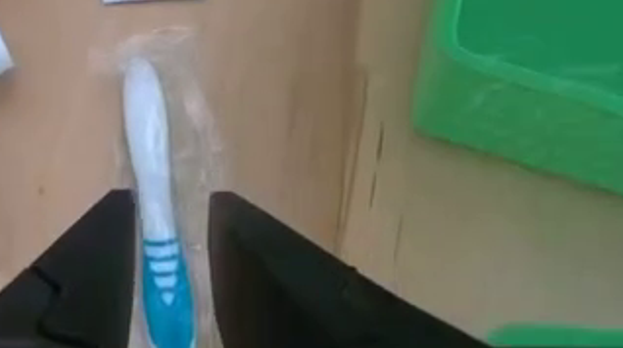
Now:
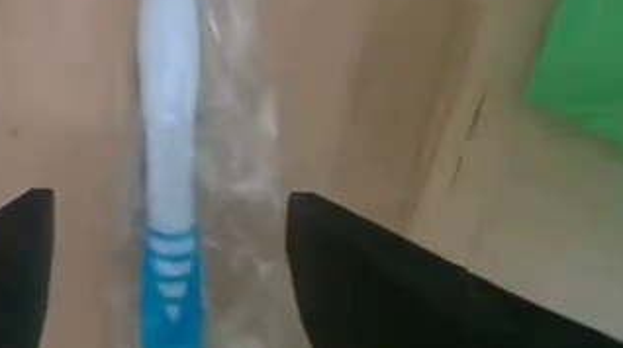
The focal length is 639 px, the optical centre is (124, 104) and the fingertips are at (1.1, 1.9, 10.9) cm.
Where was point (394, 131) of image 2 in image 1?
[320, 162]
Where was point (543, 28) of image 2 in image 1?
[415, 80]
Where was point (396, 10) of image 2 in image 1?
[305, 80]
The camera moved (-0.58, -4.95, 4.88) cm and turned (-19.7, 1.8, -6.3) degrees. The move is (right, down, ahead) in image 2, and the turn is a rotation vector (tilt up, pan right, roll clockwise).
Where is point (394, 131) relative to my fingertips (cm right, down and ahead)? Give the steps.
In image 1: (320, 162)
Lens distortion: small
With the camera's turn undone = (320, 162) rotated by (19.7, -1.8, 6.3) degrees = (307, -40)
Shift in y = -40 - 131 = -171 px
Pixels from centre = -40 - 104 = -144 px
Depth = (focal length * move down - pixels from centre * move ahead) / shift = (639 * (-4.95) - (-144) * 4.88) / (-171) = (-3163.05 - (-702.72)) / (-171) = -2460.33 / (-171) = 14.4 cm
Right of the camera = (x - centre x) * depth / focal length = (394 - 124) * 14.4 / 639 = 6.1 cm
Down from the camera = (y - centre y) * depth / focal length = (131 - 104) * 14.4 / 639 = 0.6 cm
From the fingertips = (right, down, depth) - fingertips = (6.1, 0.6, 14.4) - (1.1, 1.9, 10.9) = (5.0, -1.3, 3.5) cm
Is that point where the fingertips would close? no
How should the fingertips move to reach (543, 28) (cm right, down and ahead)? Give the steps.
In image 1: (415, 80)
Lens distortion: small
With the camera's turn undone = (415, 80) rotated by (19.7, -1.8, 6.3) degrees = (423, -115)
Shift in y = -115 - 28 = -143 px
Pixels from centre = -115 - 104 = -219 px
Depth = (focal length * move down - pixels from centre * move ahead) / shift = (639 * (-4.95) - (-219) * 4.88) / (-143) = (-3163.05 - (-1068.72)) / (-143) = -2094.33 / (-143) = 14.6 cm
Right of the camera = (x - centre x) * depth / focal length = (543 - 124) * 14.6 / 639 = 9.6 cm
Down from the camera = (y - centre y) * depth / focal length = (28 - 104) * 14.6 / 639 = -1.7 cm
From the fingertips = (right, down, depth) - fingertips = (9.6, -1.7, 14.6) - (1.1, 1.9, 10.9) = (8.5, -3.6, 3.7) cm
Is that point where the fingertips would close? no
